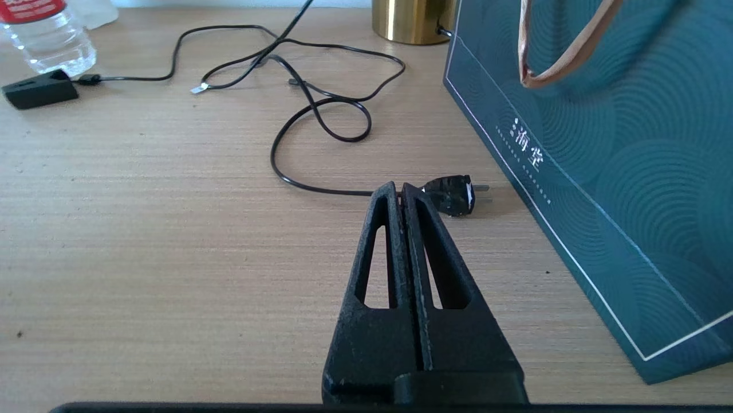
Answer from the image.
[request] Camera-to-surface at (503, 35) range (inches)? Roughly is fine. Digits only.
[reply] 11
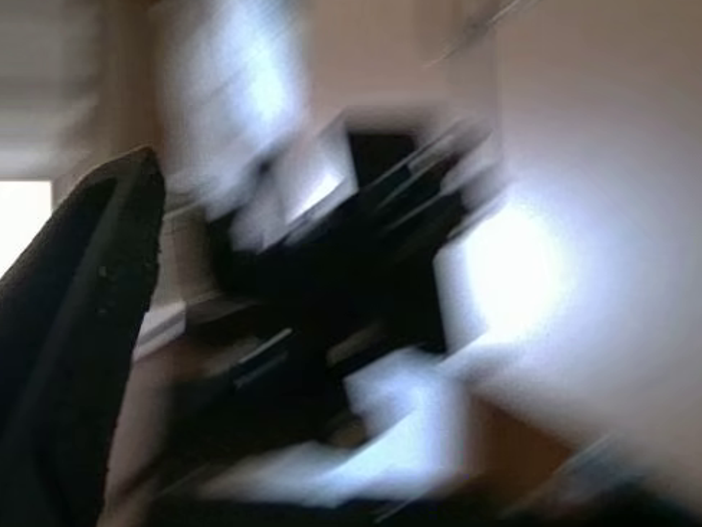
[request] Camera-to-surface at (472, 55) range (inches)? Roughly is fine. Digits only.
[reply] 30
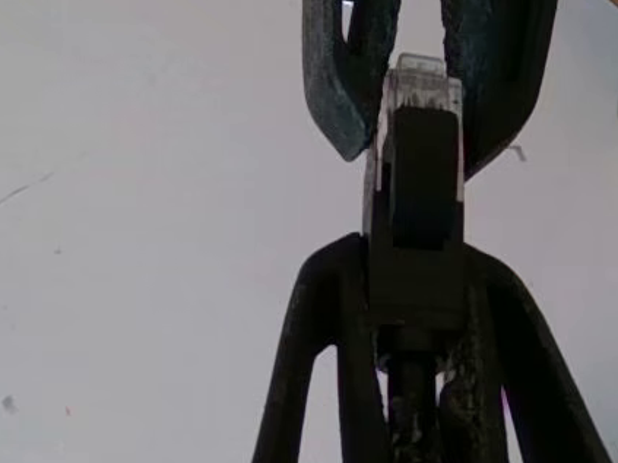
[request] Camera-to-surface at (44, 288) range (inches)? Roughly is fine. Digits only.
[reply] 17
